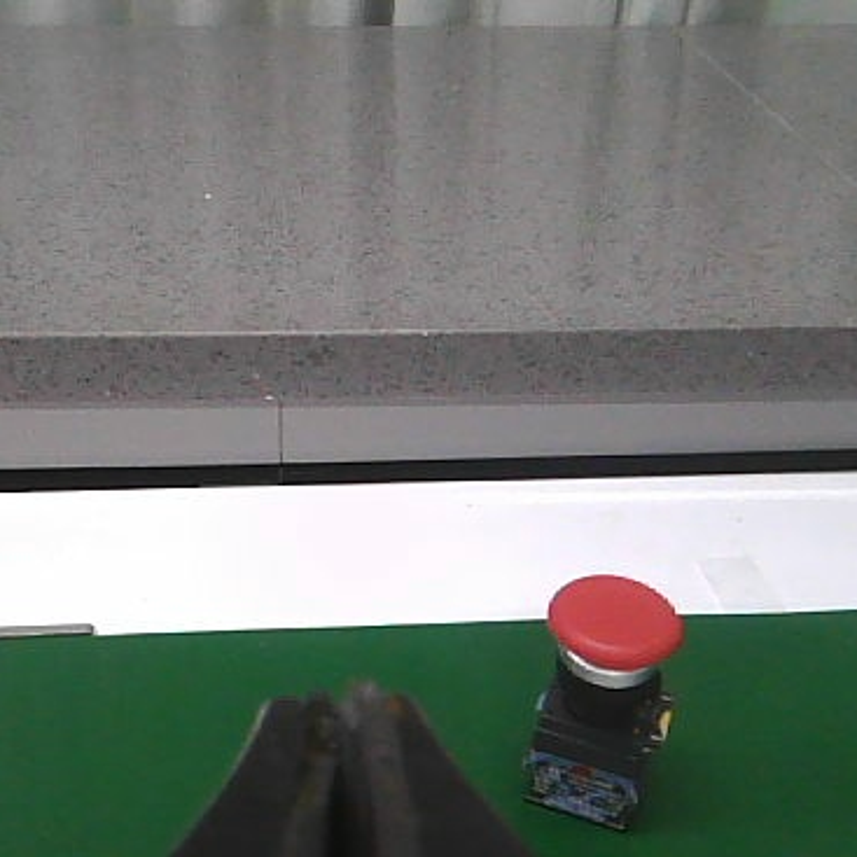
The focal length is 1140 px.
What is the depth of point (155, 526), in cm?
60.6
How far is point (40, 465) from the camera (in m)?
0.626
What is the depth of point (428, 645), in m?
0.433
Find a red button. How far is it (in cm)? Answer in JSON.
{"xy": [610, 619], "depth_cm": 34.0}
